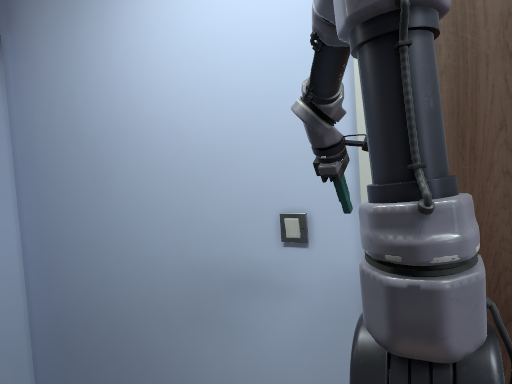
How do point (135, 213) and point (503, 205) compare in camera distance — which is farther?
point (135, 213)

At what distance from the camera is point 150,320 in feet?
4.743

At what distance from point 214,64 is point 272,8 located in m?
0.249

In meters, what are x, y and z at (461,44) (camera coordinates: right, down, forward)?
(0.448, -0.321, 0.802)

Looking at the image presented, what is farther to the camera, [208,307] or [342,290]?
[208,307]

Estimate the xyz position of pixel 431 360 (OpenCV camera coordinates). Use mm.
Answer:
(149, 143, 313)

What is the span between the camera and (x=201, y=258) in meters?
1.271

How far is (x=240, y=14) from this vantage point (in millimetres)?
1106

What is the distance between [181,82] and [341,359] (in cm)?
99.9

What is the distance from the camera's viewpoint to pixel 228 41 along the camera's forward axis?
3.733 ft

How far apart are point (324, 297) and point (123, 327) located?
951mm

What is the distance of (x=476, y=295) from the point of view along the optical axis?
11.91 inches

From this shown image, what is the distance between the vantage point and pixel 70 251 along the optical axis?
1.726 metres

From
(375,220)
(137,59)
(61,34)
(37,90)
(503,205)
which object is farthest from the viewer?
(37,90)

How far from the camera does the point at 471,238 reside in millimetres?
300

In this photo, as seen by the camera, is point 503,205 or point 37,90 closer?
point 503,205

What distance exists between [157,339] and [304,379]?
2.072 ft

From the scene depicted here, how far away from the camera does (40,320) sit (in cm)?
193.8

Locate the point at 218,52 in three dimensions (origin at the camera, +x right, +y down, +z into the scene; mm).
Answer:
(-118, -441, 1162)

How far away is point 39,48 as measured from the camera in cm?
173.8

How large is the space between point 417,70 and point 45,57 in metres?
1.871

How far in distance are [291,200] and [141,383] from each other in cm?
105.1

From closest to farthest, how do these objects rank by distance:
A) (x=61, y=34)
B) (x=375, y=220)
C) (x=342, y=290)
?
(x=375, y=220) < (x=342, y=290) < (x=61, y=34)
